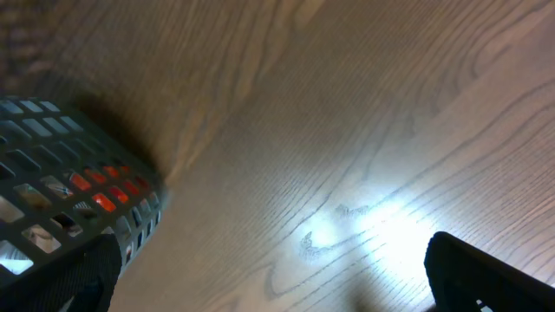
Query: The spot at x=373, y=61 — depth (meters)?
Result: 0.315 m
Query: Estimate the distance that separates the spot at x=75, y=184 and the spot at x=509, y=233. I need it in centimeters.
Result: 49.3 cm
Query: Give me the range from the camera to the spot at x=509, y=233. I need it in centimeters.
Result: 34.7 cm
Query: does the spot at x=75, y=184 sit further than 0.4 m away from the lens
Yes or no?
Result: No
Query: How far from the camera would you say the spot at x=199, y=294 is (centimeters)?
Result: 43.4 cm
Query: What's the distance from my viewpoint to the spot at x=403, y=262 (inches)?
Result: 14.8 in
